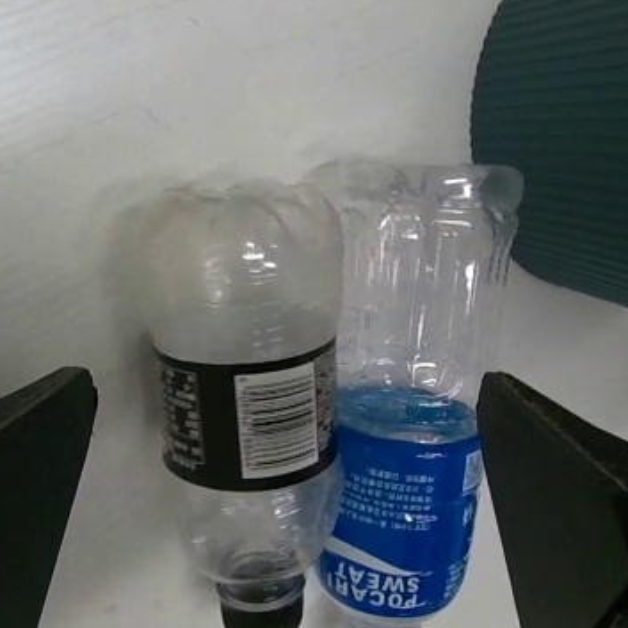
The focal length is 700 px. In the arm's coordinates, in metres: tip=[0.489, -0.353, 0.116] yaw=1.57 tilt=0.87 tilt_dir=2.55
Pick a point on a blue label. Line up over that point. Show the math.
Blue label: pixel (394, 559)
Spot straight below the gripper: (185, 338)
Gap right in the image: about 0.072 m
Gap up in the image: about -0.088 m
Image right, in the arm's axes = (cos(yaw), sin(yaw)) = (cos(1.57), sin(1.57)) = (0.001, 1.000)
Image up, in the arm's axes = (-sin(yaw), cos(yaw)) = (-1.000, 0.001)
Move = gap right * image right + gap up * image up = 0.072 * (0.001, 1.000) + (-0.088) * (-1.000, 0.001) = (0.088, 0.072) m
Target = tip + move = (0.489, -0.353) + (0.088, 0.072) = (0.577, -0.281) m
Distance to move = sqrt(0.088^2 + 0.072^2) = 0.114 m
Lined up to begin with (within 0.02 m)? 0.114 >= 0.02, so no
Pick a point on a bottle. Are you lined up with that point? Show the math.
Bottle: pixel (239, 269)
Spot straight below the gripper: (185, 338)
Gap right in the image: about 0.012 m
Gap up in the image: about 0.019 m
Image right, in the arm's axes = (cos(yaw), sin(yaw)) = (cos(1.57), sin(1.57)) = (0.001, 1.000)
Image up, in the arm's axes = (-sin(yaw), cos(yaw)) = (-1.000, 0.001)
Move = gap right * image right + gap up * image up = 0.012 * (0.001, 1.000) + 0.019 * (-1.000, 0.001) = (-0.019, 0.012) m
Target = tip + move = (0.489, -0.353) + (-0.019, 0.012) = (0.470, -0.341) m
Distance to move = sqrt((-0.019)^2 + 0.012^2) = 0.022 m
Lined up (within 0.02 m)? 0.022 >= 0.02, so no
